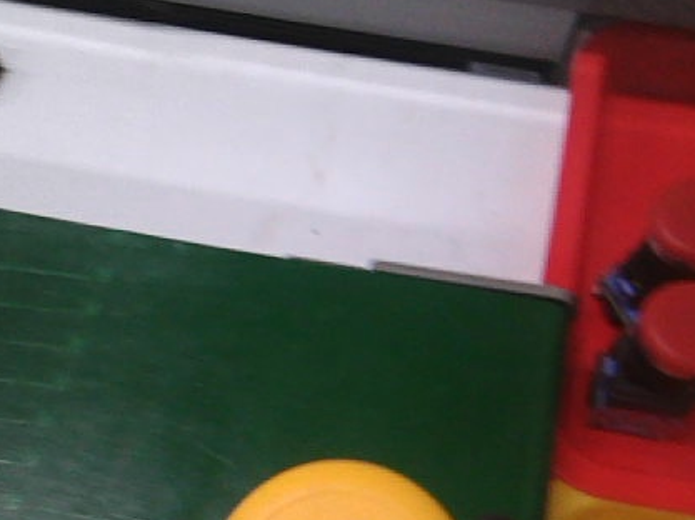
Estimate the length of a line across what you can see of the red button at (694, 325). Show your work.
Actual size ≈ 3.5 cm
Opposite edges: (694, 282), (694, 377)
Size in the image = 377 − 282 = 95 px
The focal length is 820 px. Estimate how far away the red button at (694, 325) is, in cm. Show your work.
Distance = focal length × actual size / size in the image = 820 × 3.5 / 95 = 30.2 cm
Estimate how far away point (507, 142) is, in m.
0.424
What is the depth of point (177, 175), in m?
0.414
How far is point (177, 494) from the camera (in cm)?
27.4
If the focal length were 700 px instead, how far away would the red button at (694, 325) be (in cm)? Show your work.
Distance = focal length × actual size / size in the image = 700 × 3.5 / 95 = 25.8 cm
